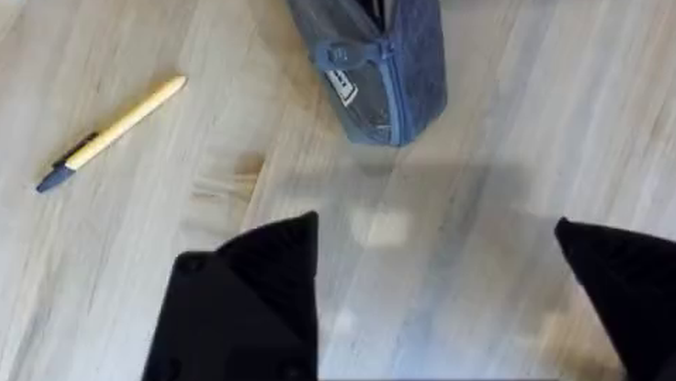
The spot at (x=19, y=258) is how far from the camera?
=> ~40.4 centimeters
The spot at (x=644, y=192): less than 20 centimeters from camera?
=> No
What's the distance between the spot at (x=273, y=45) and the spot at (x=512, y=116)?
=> ~18.4 centimeters
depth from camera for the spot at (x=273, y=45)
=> ~39.3 centimeters
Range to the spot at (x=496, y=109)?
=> ~37.5 centimeters
